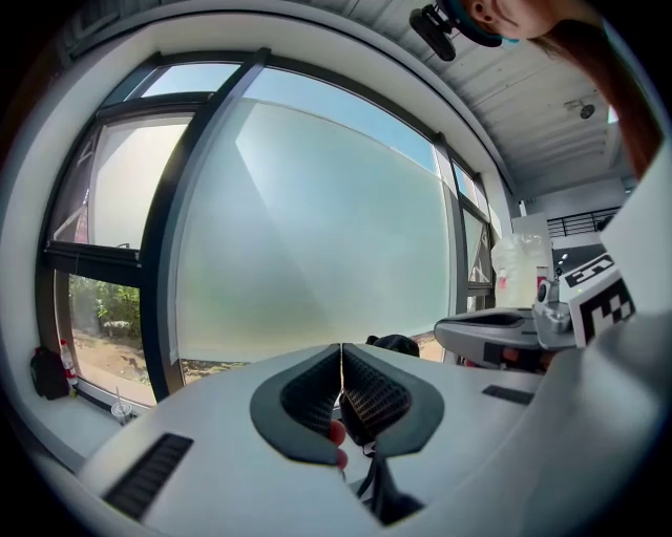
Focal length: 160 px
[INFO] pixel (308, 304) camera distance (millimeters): 619
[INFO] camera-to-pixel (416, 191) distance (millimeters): 960
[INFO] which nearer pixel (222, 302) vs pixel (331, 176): pixel (222, 302)
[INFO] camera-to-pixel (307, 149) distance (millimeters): 660
